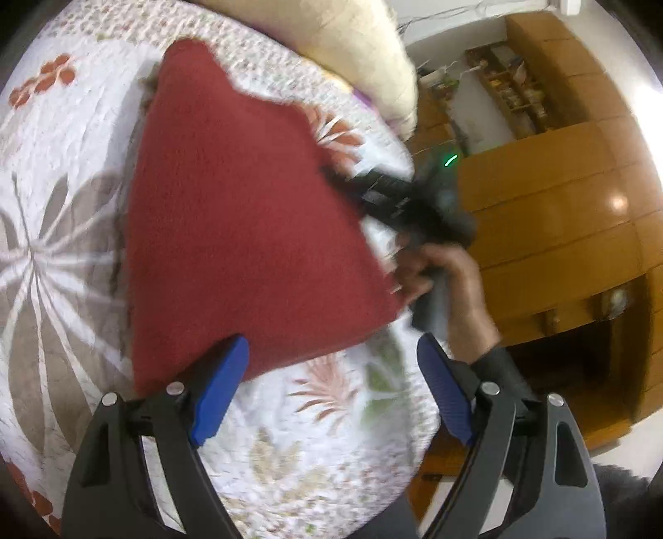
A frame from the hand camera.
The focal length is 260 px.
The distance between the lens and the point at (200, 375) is 0.09 meters.
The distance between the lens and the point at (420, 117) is 1.57 meters.
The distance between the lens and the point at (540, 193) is 1.17 meters.
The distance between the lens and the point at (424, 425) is 0.38 meters.
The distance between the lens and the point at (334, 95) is 0.44 meters.
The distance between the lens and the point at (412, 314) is 0.25 meters.
